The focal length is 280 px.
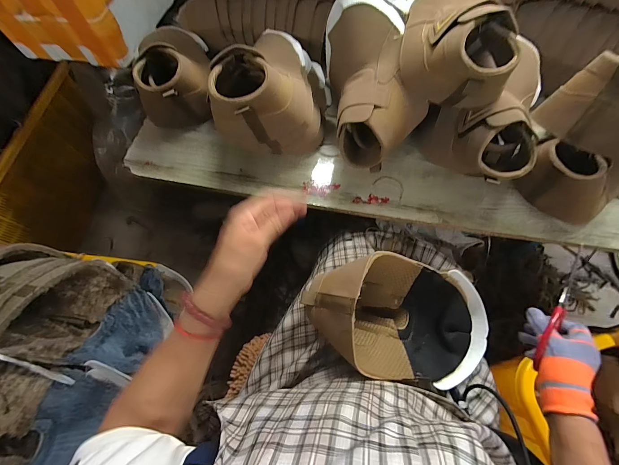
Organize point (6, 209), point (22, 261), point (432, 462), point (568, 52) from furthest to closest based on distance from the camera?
point (6, 209) → point (568, 52) → point (22, 261) → point (432, 462)

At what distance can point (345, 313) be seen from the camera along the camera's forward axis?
1.163 feet

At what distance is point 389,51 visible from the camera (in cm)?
45.5

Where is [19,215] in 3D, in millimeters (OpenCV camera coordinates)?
(-941, -56, 896)

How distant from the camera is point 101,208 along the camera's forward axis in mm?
1201

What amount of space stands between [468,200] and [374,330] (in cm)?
30.9

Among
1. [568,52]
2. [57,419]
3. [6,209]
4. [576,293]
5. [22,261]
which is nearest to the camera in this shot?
[57,419]

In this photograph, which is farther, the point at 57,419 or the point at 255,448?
the point at 57,419

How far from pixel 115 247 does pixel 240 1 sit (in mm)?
1028

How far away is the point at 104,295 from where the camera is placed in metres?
0.491

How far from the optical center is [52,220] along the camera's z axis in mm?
1023

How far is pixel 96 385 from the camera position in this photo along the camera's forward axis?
0.401 metres

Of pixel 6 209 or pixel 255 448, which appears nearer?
pixel 255 448

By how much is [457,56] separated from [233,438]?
1.586 ft

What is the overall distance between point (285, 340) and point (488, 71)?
0.464 meters

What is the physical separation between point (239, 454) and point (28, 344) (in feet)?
1.235

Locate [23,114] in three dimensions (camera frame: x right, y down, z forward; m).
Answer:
(-0.937, -0.387, 0.906)

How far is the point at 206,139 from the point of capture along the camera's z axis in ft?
1.952

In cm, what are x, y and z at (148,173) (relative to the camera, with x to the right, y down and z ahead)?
(-32.3, -11.8, 55.4)

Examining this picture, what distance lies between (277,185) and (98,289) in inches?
14.68

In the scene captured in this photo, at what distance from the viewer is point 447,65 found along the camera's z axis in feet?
1.192

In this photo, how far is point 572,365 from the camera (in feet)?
1.193

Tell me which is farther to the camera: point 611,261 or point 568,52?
point 611,261
